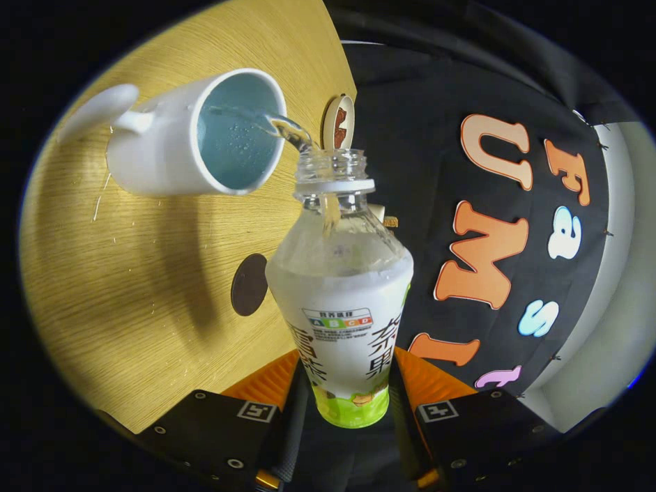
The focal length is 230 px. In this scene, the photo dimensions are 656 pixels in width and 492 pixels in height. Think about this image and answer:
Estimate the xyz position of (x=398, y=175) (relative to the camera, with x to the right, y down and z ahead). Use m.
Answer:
(0.217, -0.256, 0.667)

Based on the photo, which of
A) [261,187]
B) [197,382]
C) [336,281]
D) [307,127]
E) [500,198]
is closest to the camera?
[336,281]

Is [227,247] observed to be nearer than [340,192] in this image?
No

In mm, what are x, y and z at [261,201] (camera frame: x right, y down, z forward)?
(-103, -77, 333)

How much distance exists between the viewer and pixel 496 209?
0.595 m

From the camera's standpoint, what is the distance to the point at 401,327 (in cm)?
70.3

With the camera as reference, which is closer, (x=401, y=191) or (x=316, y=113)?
(x=316, y=113)

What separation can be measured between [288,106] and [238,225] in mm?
240

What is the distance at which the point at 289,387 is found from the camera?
93 mm

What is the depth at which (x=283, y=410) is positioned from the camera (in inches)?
2.82

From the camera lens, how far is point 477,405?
0.172 ft

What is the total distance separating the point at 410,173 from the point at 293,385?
2.351ft

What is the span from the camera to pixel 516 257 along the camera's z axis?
1.931ft

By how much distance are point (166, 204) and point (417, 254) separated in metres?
0.660

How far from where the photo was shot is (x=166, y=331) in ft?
0.585

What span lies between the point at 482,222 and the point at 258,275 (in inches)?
26.43

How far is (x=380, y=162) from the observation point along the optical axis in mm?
676
